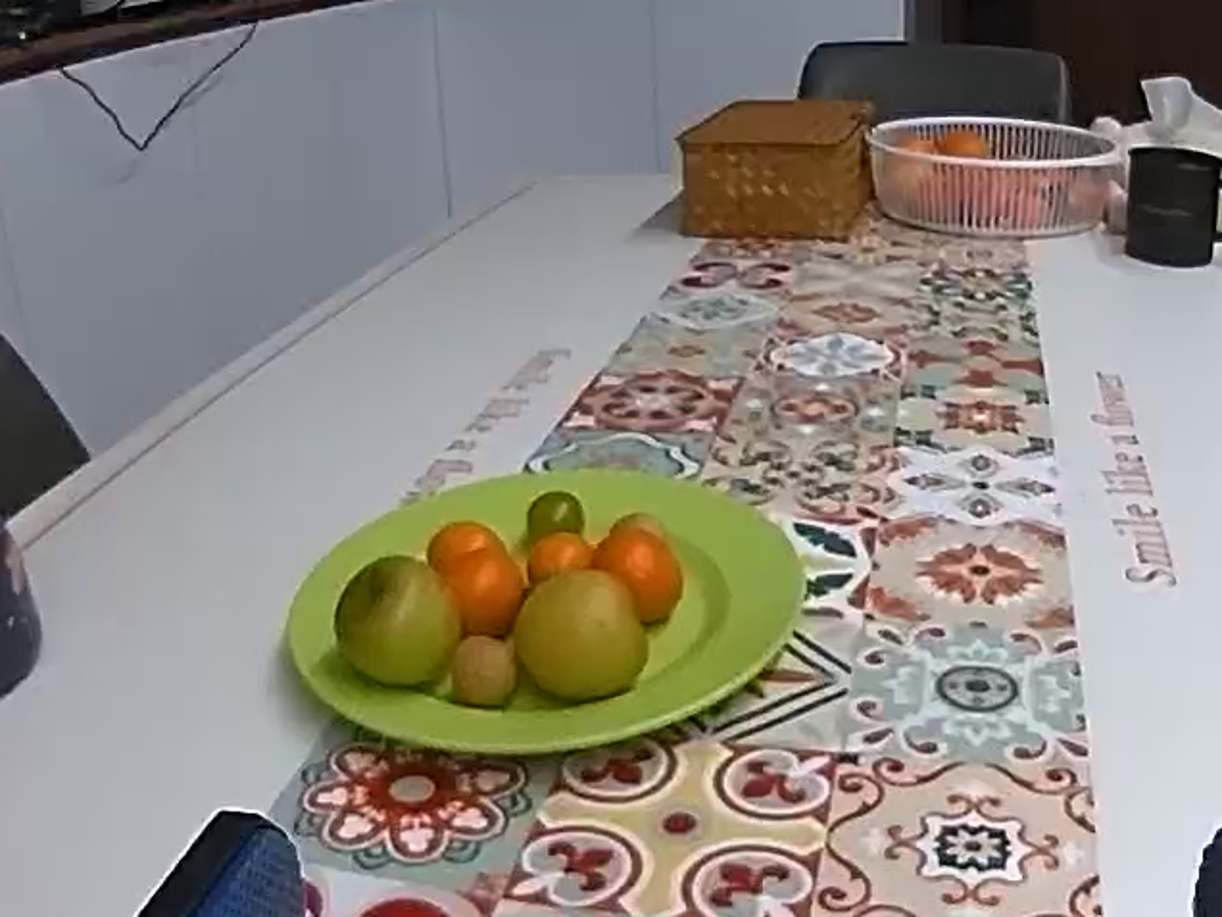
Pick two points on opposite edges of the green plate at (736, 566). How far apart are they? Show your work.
Actual span ≈ 21.6 cm
Edge pixels: (286, 639), (802, 587)
Span in the image = sqrt((802 - 286)^2 + (639 - 587)^2) = 519 px
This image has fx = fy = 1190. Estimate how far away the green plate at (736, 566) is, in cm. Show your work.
Depth = focal length * actual span / span in the image = 1190 * 21.6 / 519 = 49.5 cm
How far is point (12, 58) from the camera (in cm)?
107.0
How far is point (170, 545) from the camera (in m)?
0.58
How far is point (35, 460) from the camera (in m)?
0.67
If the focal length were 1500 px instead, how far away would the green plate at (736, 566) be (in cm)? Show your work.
Depth = focal length * actual span / span in the image = 1500 * 21.6 / 519 = 62.4 cm
